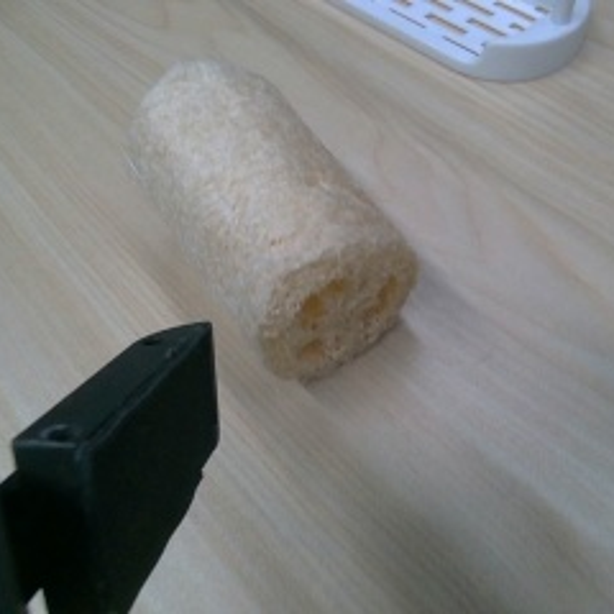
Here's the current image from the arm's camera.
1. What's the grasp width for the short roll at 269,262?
0.044 meters
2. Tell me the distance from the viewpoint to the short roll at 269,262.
0.120 meters
